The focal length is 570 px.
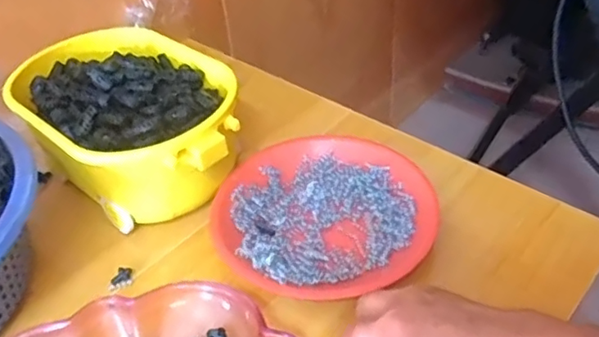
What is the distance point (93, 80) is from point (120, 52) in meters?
0.068

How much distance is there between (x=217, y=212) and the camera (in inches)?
20.03

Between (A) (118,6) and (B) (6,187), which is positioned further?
(A) (118,6)

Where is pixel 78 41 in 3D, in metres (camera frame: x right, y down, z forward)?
(-0.234, -0.134, 0.602)

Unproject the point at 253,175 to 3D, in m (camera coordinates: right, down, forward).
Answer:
(-0.045, 0.007, 0.550)

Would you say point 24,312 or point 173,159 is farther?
point 24,312

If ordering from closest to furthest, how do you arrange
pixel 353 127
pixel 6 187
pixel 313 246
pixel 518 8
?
pixel 6 187, pixel 313 246, pixel 353 127, pixel 518 8

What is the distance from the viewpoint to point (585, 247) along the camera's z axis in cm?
47.5

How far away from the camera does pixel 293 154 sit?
570mm

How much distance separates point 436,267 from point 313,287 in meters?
0.120

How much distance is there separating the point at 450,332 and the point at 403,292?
0.044 metres

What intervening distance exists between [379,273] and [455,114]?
1.110 m

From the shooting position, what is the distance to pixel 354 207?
52.1cm

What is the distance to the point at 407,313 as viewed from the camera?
1.145 ft

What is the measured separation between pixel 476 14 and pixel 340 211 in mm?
1156

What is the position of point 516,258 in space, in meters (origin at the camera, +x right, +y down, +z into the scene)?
(0.187, 0.077, 0.490)

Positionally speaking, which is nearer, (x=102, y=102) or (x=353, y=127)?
(x=102, y=102)

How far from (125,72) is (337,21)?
77.9 centimetres

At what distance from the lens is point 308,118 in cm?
68.6

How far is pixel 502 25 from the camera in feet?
4.894

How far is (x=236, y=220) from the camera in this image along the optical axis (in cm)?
51.0

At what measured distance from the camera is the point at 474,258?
500 mm

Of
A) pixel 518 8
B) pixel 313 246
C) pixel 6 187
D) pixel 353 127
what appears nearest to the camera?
pixel 6 187
